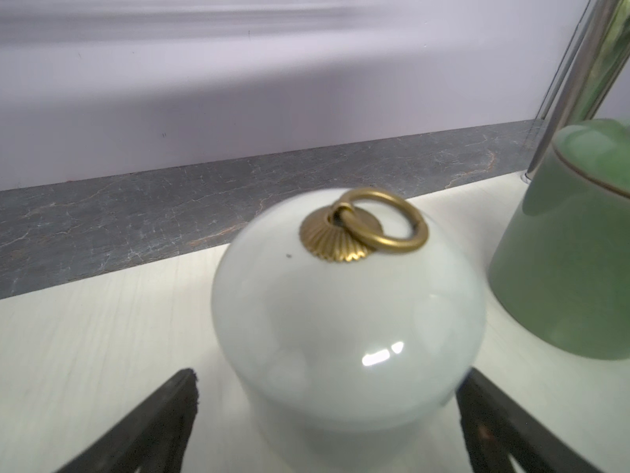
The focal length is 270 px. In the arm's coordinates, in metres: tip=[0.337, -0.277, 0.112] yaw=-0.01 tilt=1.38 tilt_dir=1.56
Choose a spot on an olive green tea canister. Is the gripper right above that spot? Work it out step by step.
Olive green tea canister: at (591, 271)
Spot straight below the gripper: (321, 421)
Gap right in the picture ≈ 0.110 m
Gap up in the picture ≈ 0.031 m
Picture right, in the arm's axes = (cos(yaw), sin(yaw)) = (cos(-0.01), sin(-0.01)) = (1.000, -0.010)
Picture up, in the arm's axes = (-sin(yaw), cos(yaw)) = (0.010, 1.000)
Move = gap right · picture right + gap up · picture up = 0.110 · (1.000, -0.010) + 0.031 · (0.010, 1.000) = (0.110, 0.030) m
Target = tip + move = (0.337, -0.277) + (0.110, 0.030) = (0.447, -0.247) m
Length of the move = √(0.110² + 0.030²) = 0.114 m
Lined up (within 0.02 m)? 0.114 ≥ 0.02, so no
